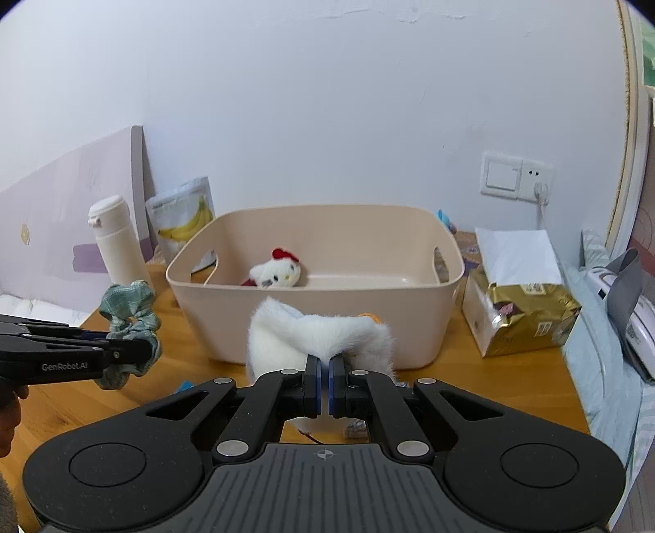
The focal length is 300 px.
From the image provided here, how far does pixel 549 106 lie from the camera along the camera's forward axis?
1.329 feet

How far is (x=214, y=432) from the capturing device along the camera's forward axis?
0.071 meters

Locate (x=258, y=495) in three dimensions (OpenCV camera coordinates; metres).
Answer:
(-0.011, 0.036, 0.043)

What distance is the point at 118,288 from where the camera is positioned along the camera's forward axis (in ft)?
0.687

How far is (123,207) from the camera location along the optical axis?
36.3 centimetres

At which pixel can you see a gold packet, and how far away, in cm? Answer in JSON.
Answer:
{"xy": [528, 315], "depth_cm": 27.4}

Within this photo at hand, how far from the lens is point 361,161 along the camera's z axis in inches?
22.30

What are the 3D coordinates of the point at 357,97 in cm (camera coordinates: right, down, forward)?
(6.2, -35.9, 49.5)

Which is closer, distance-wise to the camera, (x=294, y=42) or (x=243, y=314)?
(x=243, y=314)

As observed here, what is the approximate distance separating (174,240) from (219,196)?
23.0cm

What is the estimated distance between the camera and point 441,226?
0.334 metres

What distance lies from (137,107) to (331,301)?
2.377 ft

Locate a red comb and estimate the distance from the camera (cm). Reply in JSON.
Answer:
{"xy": [282, 254], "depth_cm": 41.9}

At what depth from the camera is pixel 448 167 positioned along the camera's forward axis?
21.15 inches

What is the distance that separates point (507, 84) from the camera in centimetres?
41.0

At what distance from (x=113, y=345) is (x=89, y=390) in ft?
0.656

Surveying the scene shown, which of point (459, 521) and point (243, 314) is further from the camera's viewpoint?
point (243, 314)

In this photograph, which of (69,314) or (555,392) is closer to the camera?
(555,392)

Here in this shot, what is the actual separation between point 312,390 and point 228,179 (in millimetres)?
642
